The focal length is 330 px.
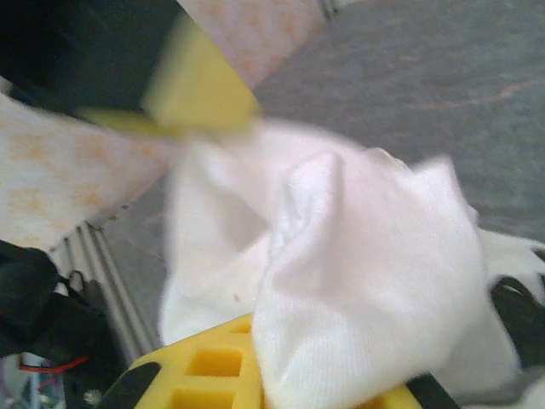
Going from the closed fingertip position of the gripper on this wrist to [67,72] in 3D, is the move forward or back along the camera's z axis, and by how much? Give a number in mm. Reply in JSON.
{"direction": "forward", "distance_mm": 19}

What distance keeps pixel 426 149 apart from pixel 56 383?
475mm

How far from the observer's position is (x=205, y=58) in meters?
0.12

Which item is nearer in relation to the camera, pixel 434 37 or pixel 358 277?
pixel 358 277

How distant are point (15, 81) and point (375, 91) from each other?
0.42 metres

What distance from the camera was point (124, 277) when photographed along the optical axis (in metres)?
0.45

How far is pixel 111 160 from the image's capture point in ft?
2.10

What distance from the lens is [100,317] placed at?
1.289 ft

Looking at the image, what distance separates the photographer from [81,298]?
404mm

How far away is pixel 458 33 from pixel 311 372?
0.53 m

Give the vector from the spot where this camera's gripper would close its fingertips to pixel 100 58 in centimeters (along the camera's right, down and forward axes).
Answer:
(-5.9, -8.4, 1.8)

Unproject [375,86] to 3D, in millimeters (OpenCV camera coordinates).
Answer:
(140, -161, 464)

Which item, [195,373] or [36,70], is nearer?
[195,373]

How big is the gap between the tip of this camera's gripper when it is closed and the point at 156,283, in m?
0.35

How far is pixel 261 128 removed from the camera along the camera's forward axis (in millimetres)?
131

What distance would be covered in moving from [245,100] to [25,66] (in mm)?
75

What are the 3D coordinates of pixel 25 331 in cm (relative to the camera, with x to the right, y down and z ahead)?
(-23.7, 12.2, 31.2)

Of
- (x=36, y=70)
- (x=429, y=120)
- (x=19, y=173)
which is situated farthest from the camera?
(x=19, y=173)

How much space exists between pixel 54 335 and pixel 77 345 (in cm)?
2.7

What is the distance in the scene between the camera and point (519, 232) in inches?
9.58

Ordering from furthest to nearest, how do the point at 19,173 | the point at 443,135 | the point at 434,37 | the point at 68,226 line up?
the point at 68,226
the point at 19,173
the point at 434,37
the point at 443,135

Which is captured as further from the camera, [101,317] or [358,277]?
[101,317]

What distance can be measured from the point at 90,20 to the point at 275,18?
725 millimetres

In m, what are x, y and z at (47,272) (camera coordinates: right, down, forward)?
(-0.230, 0.071, 0.331)

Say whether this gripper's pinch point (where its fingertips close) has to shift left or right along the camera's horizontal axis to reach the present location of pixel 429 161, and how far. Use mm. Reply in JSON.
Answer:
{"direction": "right", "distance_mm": 152}

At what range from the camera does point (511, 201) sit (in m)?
0.26

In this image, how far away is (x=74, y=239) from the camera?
608 millimetres
